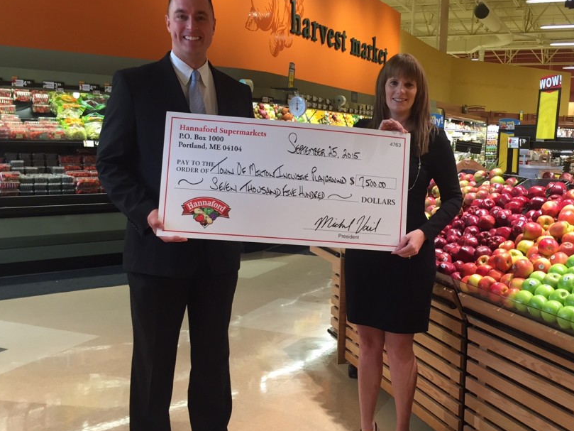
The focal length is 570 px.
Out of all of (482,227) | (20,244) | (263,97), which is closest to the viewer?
(482,227)

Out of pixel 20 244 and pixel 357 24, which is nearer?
pixel 20 244

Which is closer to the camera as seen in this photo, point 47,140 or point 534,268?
point 534,268

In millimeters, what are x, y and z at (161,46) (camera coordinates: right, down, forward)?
(-1455, -1956, 6744)

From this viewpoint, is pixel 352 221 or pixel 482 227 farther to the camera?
pixel 482 227

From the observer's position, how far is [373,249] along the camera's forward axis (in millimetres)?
2137

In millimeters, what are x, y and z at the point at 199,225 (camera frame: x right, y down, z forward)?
(-313, 36, 2049)

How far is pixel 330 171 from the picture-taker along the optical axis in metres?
2.17

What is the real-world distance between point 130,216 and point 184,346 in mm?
2167

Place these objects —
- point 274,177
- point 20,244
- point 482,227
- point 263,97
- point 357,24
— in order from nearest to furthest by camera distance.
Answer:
1. point 274,177
2. point 482,227
3. point 20,244
4. point 263,97
5. point 357,24

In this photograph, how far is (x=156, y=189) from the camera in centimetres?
212

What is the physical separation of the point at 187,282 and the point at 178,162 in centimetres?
50

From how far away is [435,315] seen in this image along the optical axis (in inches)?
106

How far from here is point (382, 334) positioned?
237cm

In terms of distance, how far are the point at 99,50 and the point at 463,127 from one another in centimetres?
1182

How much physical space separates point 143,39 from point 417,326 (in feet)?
17.8

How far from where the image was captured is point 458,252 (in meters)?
2.80

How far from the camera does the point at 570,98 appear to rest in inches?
976

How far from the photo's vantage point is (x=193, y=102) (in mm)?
2210

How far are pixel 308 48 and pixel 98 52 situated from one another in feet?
11.6

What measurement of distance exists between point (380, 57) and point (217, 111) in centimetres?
958

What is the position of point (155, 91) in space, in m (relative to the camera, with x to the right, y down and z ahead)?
(-0.48, -0.45, 2.11)

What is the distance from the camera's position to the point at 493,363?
7.42 ft
